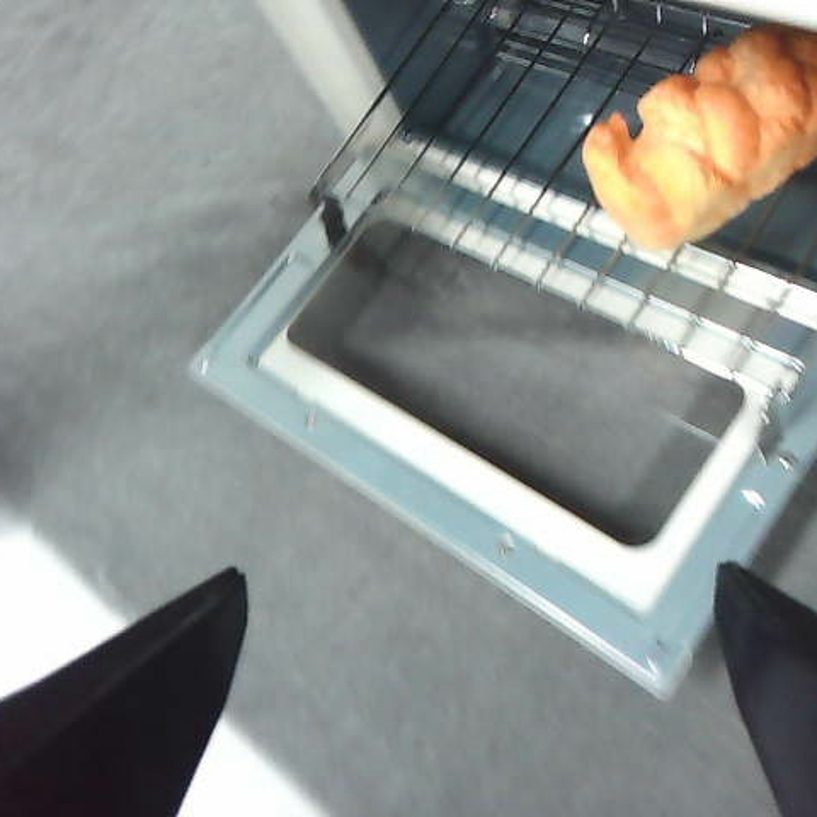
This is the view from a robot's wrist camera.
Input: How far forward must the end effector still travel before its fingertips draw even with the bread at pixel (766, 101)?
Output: 19.5 cm.
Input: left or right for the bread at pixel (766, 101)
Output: Right.
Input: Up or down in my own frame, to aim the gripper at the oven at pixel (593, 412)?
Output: Down.
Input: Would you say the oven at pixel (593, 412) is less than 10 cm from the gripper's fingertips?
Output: No.
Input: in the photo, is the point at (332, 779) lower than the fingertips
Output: Yes.
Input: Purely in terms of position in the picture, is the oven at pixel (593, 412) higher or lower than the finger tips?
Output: Higher.
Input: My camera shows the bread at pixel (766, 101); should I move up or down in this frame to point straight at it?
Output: Up.
